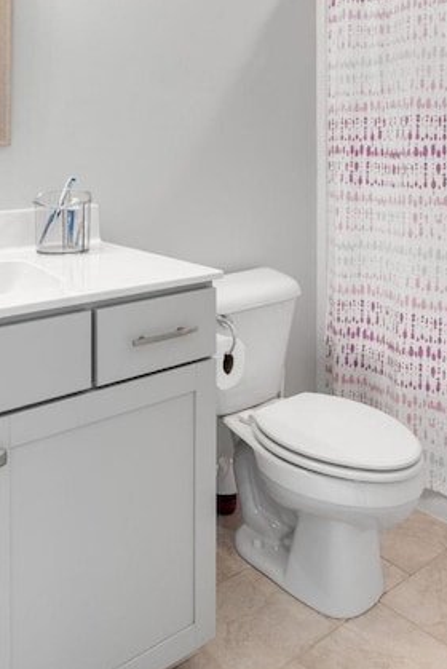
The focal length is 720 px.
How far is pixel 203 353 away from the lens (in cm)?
152

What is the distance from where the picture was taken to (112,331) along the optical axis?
134 cm

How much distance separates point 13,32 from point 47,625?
130cm

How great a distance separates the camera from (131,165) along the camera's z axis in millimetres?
1954

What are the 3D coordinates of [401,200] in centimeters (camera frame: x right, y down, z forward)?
(55, -43, 224)

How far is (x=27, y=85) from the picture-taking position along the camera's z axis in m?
1.71

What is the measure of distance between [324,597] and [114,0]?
165 cm

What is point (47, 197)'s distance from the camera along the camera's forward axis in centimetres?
179

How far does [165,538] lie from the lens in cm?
152

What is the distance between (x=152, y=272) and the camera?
1.50 meters

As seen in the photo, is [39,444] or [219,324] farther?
[219,324]

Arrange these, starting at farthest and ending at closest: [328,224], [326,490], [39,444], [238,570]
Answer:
[328,224]
[238,570]
[326,490]
[39,444]

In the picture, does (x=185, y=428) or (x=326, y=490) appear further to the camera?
(x=326, y=490)

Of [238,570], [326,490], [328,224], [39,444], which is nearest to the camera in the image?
[39,444]

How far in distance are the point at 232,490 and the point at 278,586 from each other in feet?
1.21

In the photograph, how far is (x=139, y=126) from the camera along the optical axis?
195cm

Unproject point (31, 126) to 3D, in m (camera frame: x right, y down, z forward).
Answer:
(-0.48, -0.52, 1.74)

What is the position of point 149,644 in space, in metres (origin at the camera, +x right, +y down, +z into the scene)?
(-0.15, 0.61, 1.54)

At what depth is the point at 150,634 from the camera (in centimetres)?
154

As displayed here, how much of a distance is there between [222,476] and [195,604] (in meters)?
0.72

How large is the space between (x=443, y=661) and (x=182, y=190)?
1364 millimetres

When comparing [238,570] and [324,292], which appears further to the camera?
[324,292]

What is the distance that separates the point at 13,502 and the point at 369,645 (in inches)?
40.6
